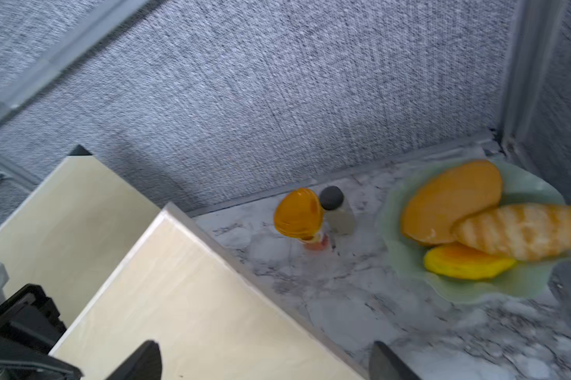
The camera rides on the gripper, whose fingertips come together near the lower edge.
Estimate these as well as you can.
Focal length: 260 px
depth reading for the seasoning jar seen at (340, 216):
495 millimeters.
fingertip-to-orange lid distance:
396 millimeters.
sideways alignment to the seasoning jar seen at (340, 216):
Right: 140 millimeters.
